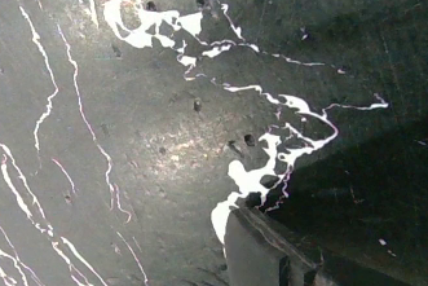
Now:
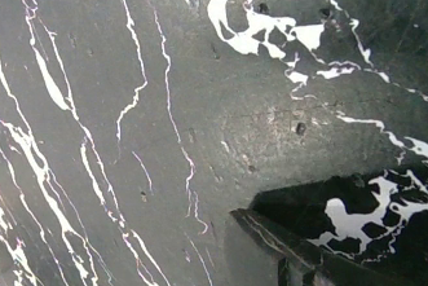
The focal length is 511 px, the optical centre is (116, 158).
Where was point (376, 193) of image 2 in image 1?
[266, 148]
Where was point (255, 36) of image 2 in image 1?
[148, 31]
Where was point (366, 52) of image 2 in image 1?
[238, 29]
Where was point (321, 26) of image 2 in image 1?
[199, 14]
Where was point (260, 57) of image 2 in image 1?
[154, 48]
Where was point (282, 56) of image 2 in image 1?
[172, 44]
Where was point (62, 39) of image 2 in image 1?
out of view
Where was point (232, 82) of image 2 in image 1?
[133, 75]
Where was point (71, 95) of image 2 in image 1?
out of view
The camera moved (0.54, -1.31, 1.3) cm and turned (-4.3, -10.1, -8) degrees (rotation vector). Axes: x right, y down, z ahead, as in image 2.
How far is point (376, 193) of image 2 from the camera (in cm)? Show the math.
Same point in image 1: (266, 148)
Lens distortion: small
Without the rotation = (266, 148) rotated by (4.3, 10.1, 8) degrees = (373, 137)
Disparity in y = 137 - 193 = -56 px
Pixels from centre = 137 - 158 = -21 px
Depth = (focal length * move down - pixels from centre * move ahead) / disparity = (511 * (-1.31) - (-21) * 1.3) / (-56) = (-669.41 - (-27.3)) / (-56) = -642.11 / (-56) = 11.5 cm
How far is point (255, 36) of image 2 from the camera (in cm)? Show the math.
Same point in image 1: (148, 31)
Lens distortion: small
Without the rotation = (148, 31) rotated by (4.3, 10.1, 8) degrees = (263, -3)
Disparity in y = -3 - 36 = -39 px
Pixels from centre = -3 - 158 = -161 px
Depth = (focal length * move down - pixels from centre * move ahead) / disparity = (511 * (-1.31) - (-161) * 1.3) / (-39) = (-669.41 - (-209.3)) / (-39) = -460.11 / (-39) = 11.8 cm
